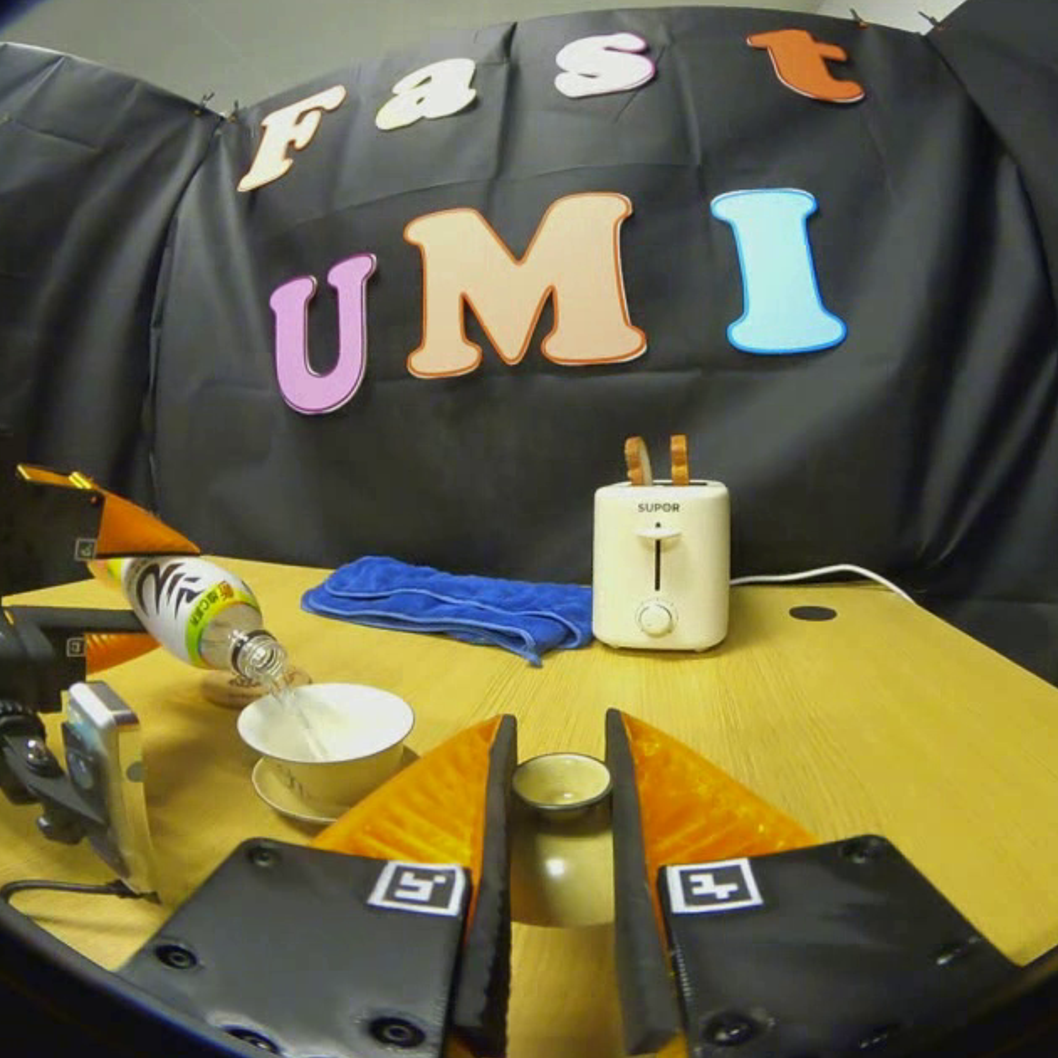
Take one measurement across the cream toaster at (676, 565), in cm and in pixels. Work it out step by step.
Actual size ≈ 12.9 cm
Edges: (593, 565), (729, 565)
Apparent size = 729 − 593 = 136 px
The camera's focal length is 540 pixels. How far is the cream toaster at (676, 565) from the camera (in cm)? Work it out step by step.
Distance = focal length × actual size / apparent size = 540 × 12.9 / 136 = 51.2 cm
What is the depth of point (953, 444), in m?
0.590
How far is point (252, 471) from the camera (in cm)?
99.4
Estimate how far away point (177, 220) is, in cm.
104.7
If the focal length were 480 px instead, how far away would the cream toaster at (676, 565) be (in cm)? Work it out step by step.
Distance = focal length × actual size / apparent size = 480 × 12.9 / 136 = 45.5 cm
